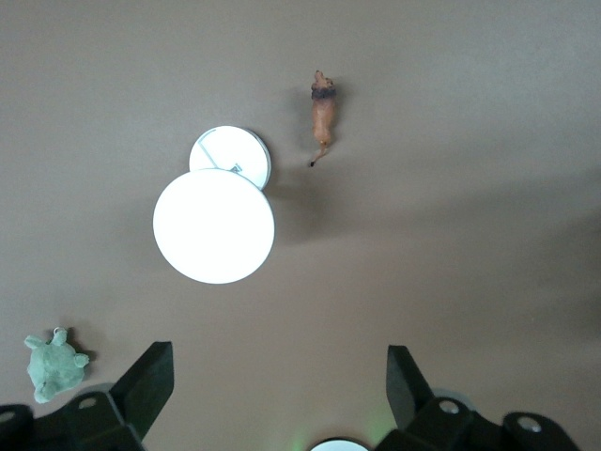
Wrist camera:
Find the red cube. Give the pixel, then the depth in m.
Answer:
no red cube in this image
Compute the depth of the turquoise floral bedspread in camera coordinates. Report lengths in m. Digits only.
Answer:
no turquoise floral bedspread in view
Point to the lion, then give the depth in m.
Answer:
x=323, y=112, 0.489 metres
Guess how far the spot at x=289, y=97 is from the lens. Report lengths in m. Digits only.
Answer:
0.543
